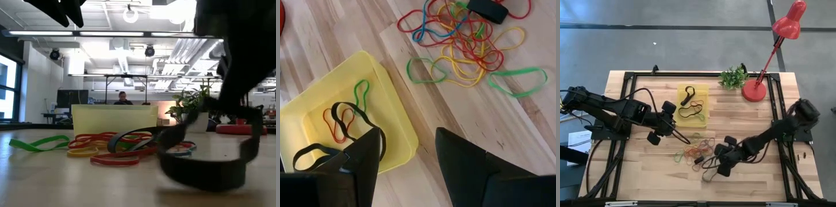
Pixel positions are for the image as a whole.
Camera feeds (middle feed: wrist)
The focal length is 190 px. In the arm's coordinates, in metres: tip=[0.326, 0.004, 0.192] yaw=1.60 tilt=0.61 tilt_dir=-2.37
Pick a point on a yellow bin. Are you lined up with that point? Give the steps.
Yellow bin: pixel (295, 124)
Going straight down, the gripper lands at: (456, 126)
Offset right in the picture: about -0.344 m
Offset up in the picture: about 0.003 m
Picture right, in the arm's axes = (cos(yaw), sin(yaw)) = (cos(1.60), sin(1.60)) = (-0.029, 1.000)
Picture up, in the arm's axes = (-sin(yaw), cos(yaw)) = (-1.000, -0.029)
Move = offset right * picture right + offset up * picture up = -0.344 * (-0.029, 1.000) + 0.003 * (-1.000, -0.029) = (0.007, -0.344) m
Goal = tip + move = (0.326, 0.004) + (0.007, -0.344) = (0.333, -0.340) m
Distance to move = sqrt(0.007^2 + (-0.344)^2) = 0.344 m
Lined up (within 0.02 m)? 0.344 >= 0.02, so no
